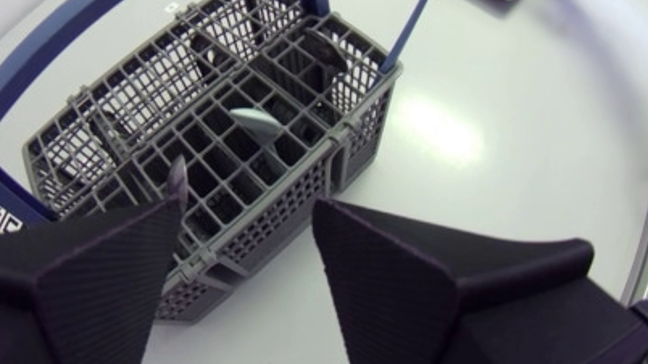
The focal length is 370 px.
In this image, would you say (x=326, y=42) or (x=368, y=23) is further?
(x=368, y=23)

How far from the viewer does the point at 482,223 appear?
11.52 inches

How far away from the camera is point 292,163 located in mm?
199

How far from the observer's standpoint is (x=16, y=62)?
94 mm

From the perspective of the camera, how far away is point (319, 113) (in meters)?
0.20

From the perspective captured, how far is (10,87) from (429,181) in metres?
0.30

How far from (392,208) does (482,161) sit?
0.10 metres

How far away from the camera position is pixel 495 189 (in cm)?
30.3

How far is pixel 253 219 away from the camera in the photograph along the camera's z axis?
175 millimetres

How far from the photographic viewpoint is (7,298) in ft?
0.11

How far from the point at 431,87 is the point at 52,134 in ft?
1.08

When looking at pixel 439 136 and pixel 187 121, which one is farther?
pixel 439 136

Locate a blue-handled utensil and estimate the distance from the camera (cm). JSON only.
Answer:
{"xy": [415, 18], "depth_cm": 17.6}

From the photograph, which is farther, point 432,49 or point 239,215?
point 432,49

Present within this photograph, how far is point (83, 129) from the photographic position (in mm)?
200

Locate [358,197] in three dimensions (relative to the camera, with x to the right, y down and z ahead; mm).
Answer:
(29, 13, 303)

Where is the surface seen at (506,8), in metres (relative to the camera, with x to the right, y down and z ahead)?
(0.244, -0.199, 0.385)

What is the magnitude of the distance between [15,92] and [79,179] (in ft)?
0.31
